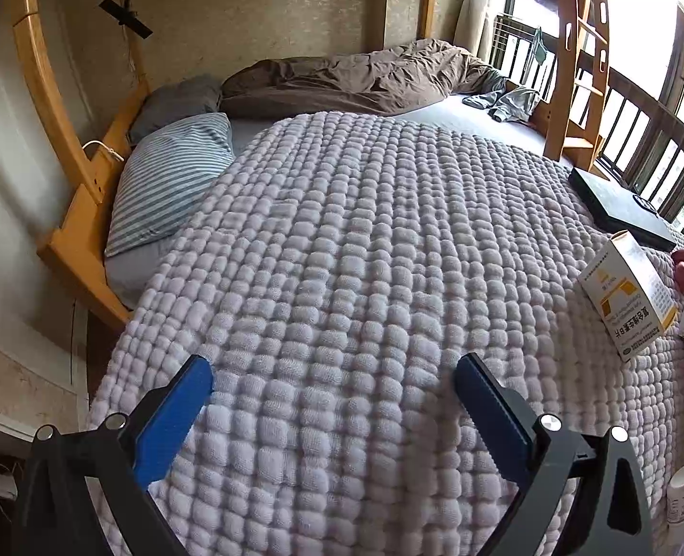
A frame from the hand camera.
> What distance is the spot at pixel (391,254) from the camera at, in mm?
141 mm
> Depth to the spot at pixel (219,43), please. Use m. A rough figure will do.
1.35 m
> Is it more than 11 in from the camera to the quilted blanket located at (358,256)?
No
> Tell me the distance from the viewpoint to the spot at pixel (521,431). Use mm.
62 mm
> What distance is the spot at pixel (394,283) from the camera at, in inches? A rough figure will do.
5 in
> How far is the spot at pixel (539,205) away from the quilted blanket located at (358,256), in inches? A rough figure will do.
6 in
